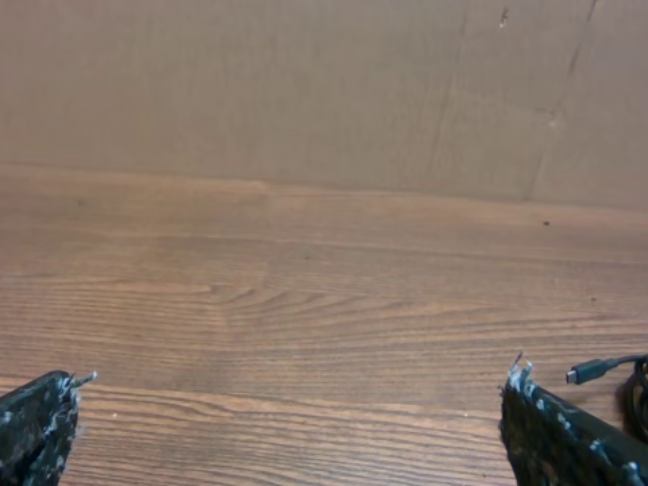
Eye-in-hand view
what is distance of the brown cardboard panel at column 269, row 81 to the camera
55.6 cm
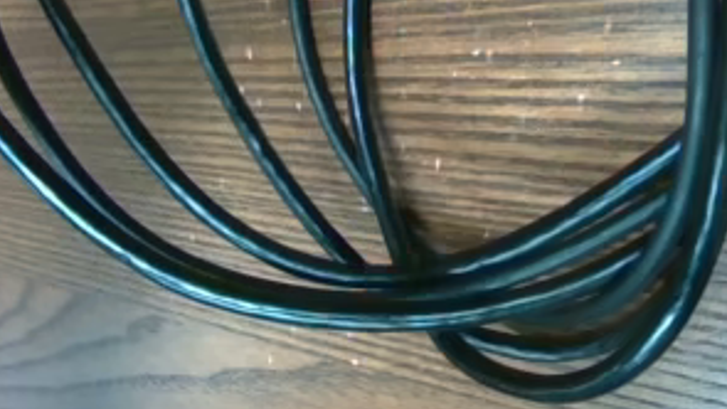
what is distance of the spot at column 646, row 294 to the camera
14.0 cm
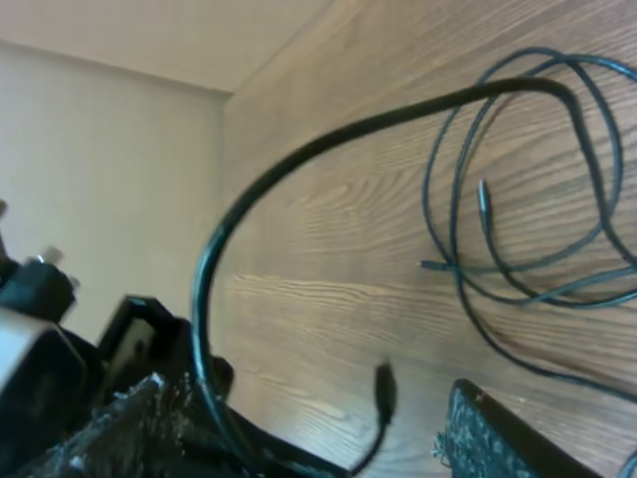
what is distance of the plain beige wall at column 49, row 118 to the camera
79.8 cm
